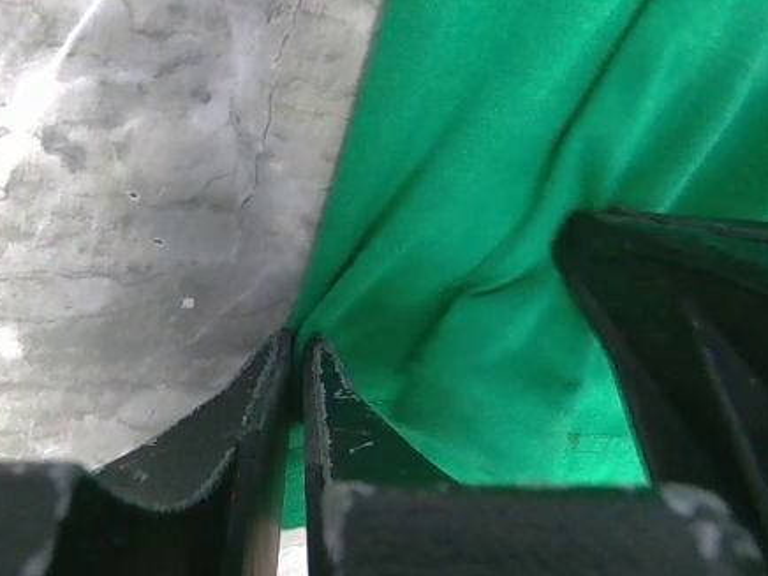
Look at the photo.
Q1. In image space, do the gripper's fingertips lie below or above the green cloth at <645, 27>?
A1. The gripper's fingertips appear below the green cloth at <645, 27> in the image.

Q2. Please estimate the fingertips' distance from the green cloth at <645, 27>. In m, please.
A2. Around 0.097 metres to the green cloth at <645, 27>.

